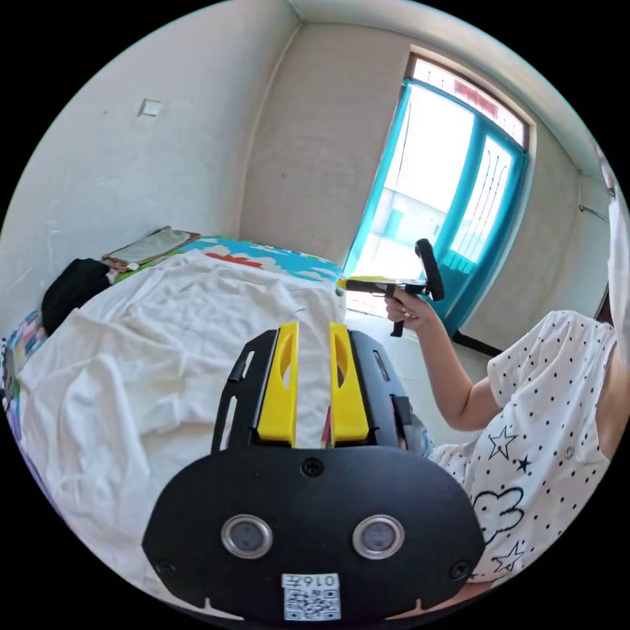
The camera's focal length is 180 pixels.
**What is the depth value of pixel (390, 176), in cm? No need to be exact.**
~155 cm

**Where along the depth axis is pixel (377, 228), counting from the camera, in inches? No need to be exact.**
~76 in

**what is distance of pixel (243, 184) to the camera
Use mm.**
~1563 mm

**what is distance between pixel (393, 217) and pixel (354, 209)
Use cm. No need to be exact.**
~49 cm

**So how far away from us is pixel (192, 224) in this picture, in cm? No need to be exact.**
~120 cm

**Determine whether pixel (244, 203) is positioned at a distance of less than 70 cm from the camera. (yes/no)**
no

